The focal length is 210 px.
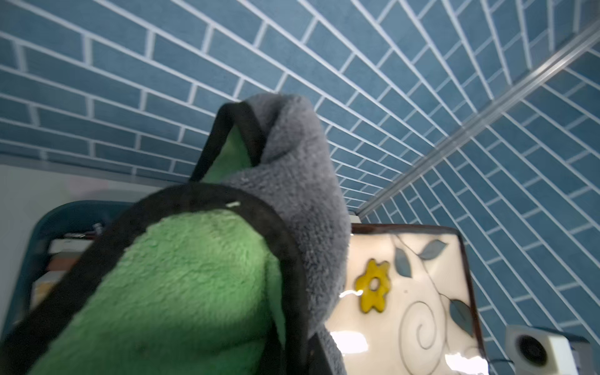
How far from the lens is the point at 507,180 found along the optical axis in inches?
21.80

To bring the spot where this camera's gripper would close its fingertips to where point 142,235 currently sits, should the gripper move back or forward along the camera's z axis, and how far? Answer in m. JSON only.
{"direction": "back", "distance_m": 0.036}

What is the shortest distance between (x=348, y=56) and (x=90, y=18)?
343mm

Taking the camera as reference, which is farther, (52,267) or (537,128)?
(537,128)

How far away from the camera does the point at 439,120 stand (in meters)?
0.544

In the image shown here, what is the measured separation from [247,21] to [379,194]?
0.674 meters

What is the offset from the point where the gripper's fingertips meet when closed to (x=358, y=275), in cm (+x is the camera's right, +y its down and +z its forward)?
(4.8, 0.2, 5.9)

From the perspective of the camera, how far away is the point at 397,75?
1.328 feet

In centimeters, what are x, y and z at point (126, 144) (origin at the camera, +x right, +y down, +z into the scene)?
(-29.8, -9.3, 37.3)

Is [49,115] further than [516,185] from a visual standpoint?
No

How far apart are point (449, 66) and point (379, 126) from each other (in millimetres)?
161

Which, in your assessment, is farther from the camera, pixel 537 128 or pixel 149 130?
pixel 537 128

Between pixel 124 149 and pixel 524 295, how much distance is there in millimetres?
933

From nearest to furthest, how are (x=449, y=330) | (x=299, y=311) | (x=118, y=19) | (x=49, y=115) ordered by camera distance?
(x=299, y=311)
(x=449, y=330)
(x=118, y=19)
(x=49, y=115)

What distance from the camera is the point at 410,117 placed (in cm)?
50.6

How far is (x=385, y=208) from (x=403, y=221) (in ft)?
0.250

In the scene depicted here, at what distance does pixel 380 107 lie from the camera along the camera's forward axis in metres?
0.457

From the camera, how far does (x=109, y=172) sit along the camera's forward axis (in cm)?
40.0

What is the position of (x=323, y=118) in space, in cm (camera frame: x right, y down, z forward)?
(6.2, -15.8, 43.6)

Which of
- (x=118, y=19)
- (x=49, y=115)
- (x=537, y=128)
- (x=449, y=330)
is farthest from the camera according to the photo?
(x=537, y=128)

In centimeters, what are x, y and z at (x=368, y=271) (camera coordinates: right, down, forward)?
(5.7, 5.1, 15.9)

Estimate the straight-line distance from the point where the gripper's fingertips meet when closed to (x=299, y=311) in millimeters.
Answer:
39

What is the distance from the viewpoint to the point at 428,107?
495 mm

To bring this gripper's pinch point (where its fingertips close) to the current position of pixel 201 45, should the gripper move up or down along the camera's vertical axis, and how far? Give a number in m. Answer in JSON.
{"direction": "up", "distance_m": 0.244}

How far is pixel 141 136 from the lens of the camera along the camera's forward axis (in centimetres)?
36.9

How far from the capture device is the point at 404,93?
1.457ft

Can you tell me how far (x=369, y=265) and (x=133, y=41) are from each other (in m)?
0.364
